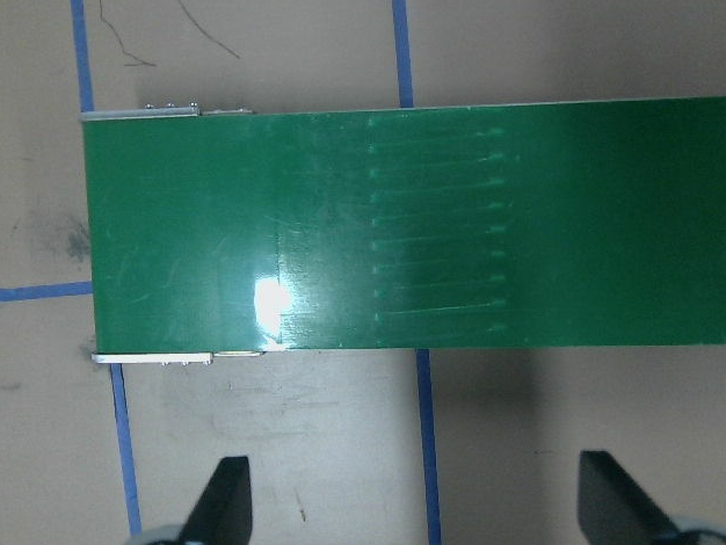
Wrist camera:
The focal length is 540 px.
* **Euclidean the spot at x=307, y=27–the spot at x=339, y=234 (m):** 0.17
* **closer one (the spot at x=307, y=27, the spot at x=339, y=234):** spot at x=339, y=234
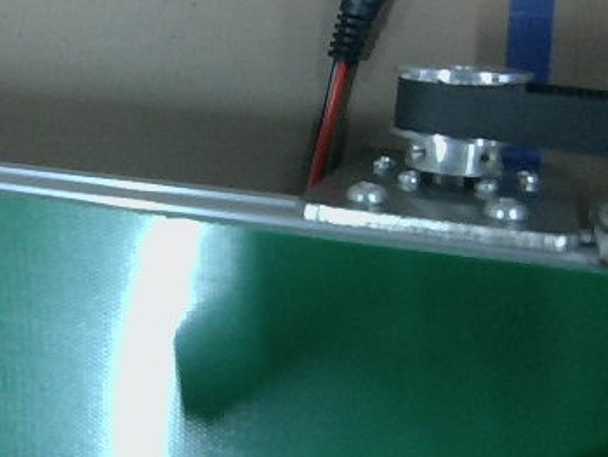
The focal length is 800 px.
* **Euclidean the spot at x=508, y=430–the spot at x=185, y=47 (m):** 0.13
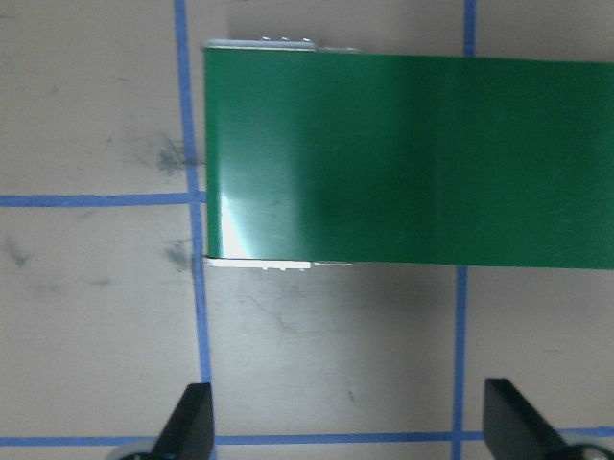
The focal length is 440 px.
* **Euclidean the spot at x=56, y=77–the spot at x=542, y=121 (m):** 0.39
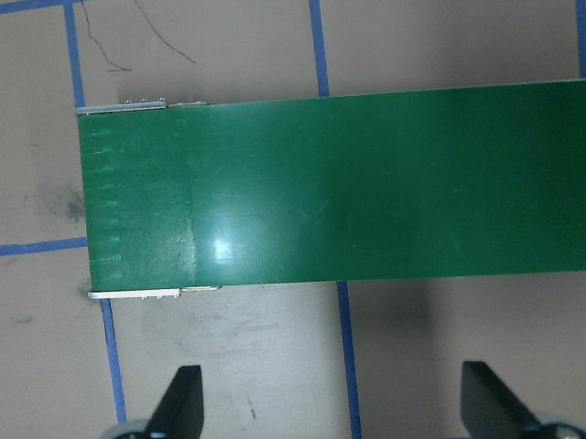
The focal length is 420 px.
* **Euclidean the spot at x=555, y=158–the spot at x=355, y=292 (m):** 0.21
